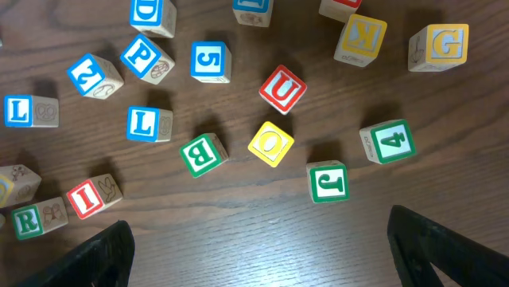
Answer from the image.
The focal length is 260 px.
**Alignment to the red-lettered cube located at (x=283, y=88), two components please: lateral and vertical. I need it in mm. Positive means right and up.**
(+26, +22)

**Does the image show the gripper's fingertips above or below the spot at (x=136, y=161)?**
below

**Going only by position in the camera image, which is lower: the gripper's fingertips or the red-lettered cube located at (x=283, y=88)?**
the gripper's fingertips

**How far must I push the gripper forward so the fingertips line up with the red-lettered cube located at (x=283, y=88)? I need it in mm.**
145

